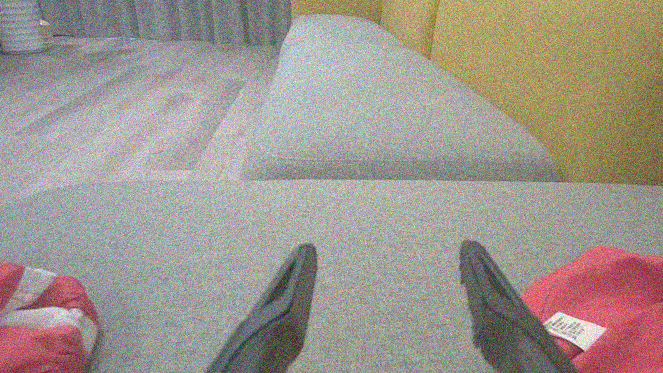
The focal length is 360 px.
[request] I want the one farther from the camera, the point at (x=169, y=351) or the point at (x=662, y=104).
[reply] the point at (x=662, y=104)
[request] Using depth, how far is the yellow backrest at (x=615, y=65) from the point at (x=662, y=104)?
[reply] 3.9 in
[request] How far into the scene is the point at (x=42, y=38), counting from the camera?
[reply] 115.6 in
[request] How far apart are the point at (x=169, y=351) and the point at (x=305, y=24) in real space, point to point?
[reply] 83.1 in
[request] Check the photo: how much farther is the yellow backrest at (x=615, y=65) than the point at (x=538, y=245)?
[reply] 10.1 in
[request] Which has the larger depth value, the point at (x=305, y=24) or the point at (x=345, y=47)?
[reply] the point at (x=305, y=24)
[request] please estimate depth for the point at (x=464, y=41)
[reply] 46.2 in
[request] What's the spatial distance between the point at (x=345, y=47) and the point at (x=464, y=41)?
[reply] 15.6 in
